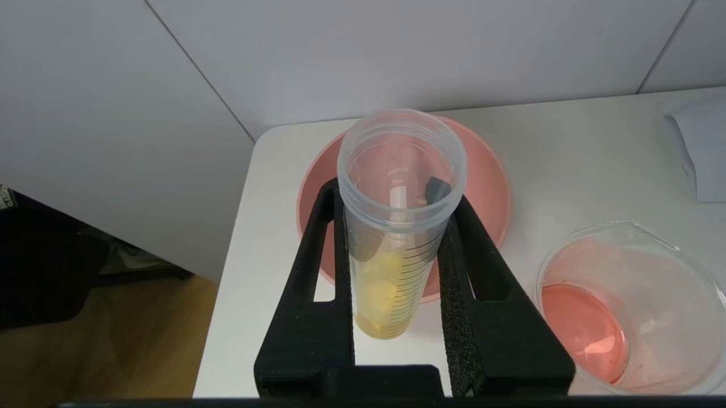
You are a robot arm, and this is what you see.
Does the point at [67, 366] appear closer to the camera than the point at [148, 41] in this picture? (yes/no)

no

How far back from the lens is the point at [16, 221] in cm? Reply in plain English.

Maybe 73.0 centimeters.

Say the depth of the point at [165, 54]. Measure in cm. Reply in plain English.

About 32.3 centimeters.

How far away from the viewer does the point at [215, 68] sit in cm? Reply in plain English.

The depth is 33.8 centimeters.

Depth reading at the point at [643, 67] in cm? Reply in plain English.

Depth: 31.5 centimeters.

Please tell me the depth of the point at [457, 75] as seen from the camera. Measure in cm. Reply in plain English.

About 33.5 centimeters from the camera.

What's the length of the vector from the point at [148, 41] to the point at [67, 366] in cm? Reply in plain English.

approx 135.8 centimeters

